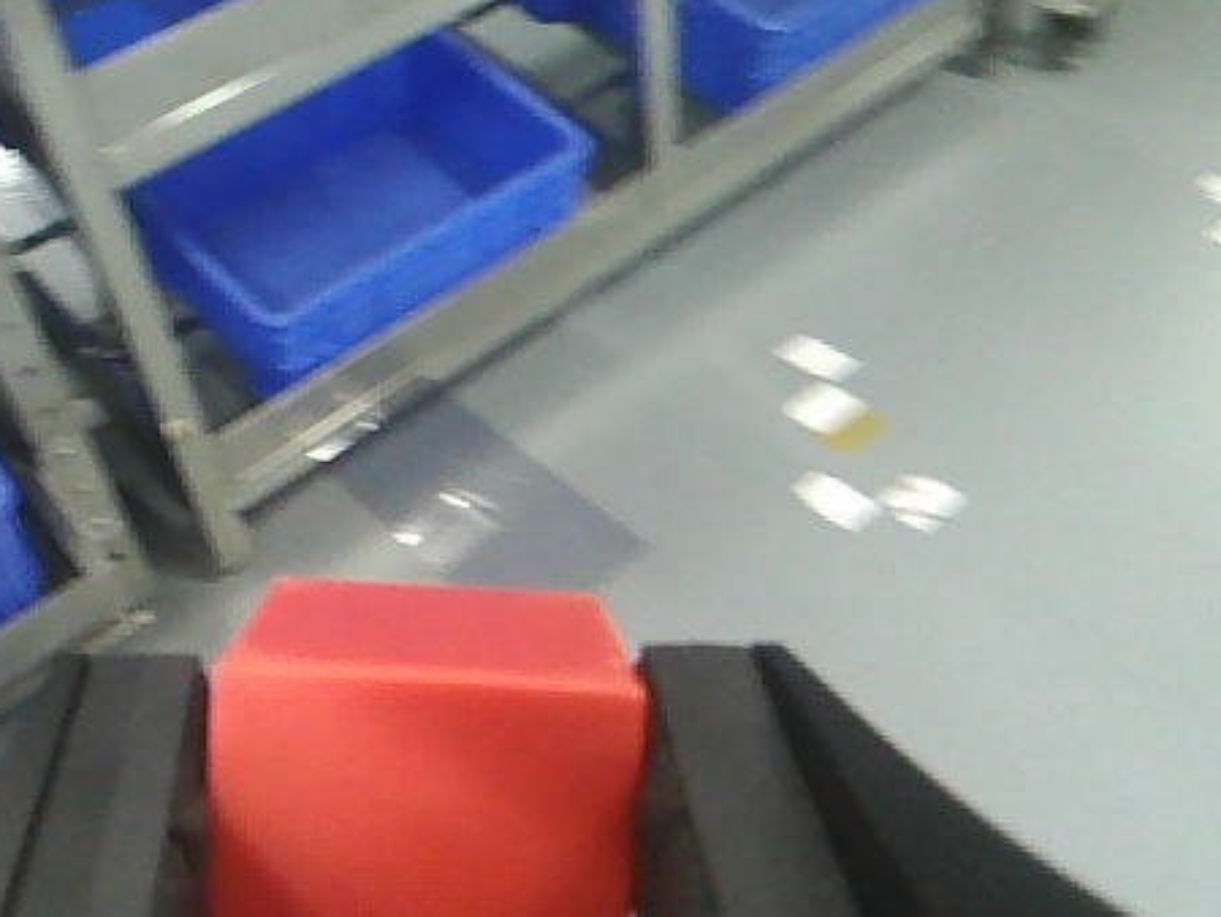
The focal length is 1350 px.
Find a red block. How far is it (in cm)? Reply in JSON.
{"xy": [419, 815], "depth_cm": 10.9}
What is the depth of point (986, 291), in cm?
150.4
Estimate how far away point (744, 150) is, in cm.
166.5
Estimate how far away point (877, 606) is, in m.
1.230
